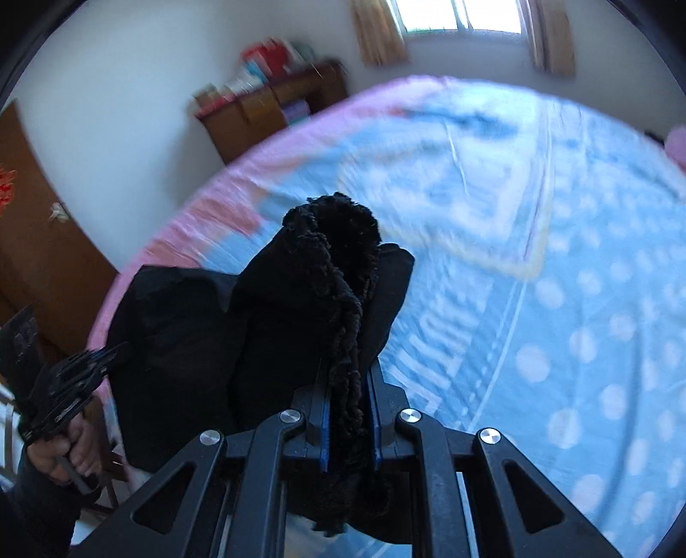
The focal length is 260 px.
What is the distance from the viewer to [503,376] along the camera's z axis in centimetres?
15.9

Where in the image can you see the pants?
(338,274)

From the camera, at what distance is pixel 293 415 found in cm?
7.7

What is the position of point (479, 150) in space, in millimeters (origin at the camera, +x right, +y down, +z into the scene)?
(221, -240, 348)

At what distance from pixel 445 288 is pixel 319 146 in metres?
0.39

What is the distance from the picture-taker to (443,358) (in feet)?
0.59

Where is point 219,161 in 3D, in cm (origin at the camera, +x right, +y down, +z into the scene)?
(-103.4, -109.7, 178.6)

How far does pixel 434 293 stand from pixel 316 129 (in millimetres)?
504

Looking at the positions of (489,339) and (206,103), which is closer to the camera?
(489,339)

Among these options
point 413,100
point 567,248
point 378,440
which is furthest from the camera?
point 413,100

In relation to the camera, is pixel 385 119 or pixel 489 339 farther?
pixel 385 119

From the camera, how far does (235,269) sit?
309 millimetres

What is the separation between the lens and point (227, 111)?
1.30m

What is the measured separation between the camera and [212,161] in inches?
68.46

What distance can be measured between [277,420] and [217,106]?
1984 millimetres

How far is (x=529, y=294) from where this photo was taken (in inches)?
7.46

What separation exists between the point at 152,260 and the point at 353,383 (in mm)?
461

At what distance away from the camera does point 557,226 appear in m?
0.22
